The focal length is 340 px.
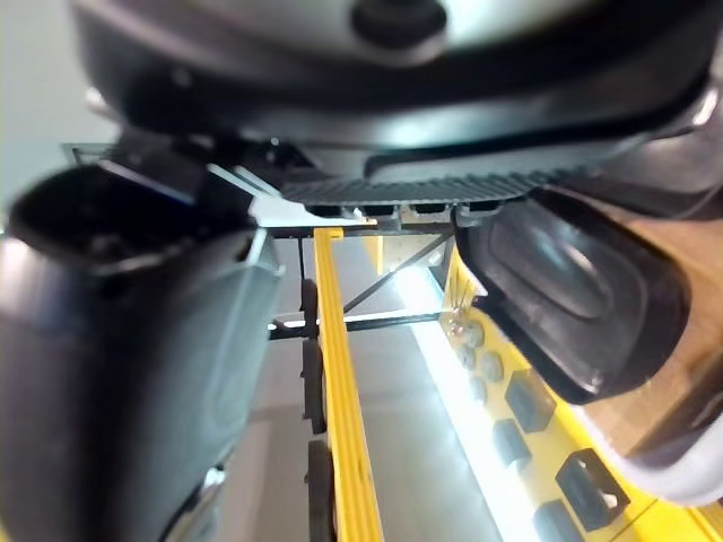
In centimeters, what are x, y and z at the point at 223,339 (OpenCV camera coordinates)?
(-2.6, 1.1, 6.0)

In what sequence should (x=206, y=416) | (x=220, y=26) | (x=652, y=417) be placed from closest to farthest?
(x=220, y=26) → (x=206, y=416) → (x=652, y=417)

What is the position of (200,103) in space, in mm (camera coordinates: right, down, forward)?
(-25, -25, 50)

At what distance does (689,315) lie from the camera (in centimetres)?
20.5

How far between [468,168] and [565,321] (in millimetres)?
261

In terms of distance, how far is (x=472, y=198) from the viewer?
77 millimetres

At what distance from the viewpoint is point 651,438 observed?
0.825 ft

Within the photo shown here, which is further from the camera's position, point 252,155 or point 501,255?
point 501,255

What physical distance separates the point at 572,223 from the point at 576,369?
11.4cm

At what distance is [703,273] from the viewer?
0.628 ft

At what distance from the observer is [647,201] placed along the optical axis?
213 mm

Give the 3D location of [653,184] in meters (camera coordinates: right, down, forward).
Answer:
(0.175, -0.057, 0.211)

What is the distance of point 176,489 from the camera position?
61mm

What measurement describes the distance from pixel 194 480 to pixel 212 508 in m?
0.017

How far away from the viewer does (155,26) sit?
0.042m

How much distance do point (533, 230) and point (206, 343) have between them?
0.297 m

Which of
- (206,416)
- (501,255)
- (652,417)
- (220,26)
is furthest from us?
(501,255)

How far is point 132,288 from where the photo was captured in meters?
0.044

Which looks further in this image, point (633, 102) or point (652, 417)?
point (652, 417)

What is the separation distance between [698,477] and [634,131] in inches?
11.58

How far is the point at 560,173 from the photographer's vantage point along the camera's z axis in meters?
0.062
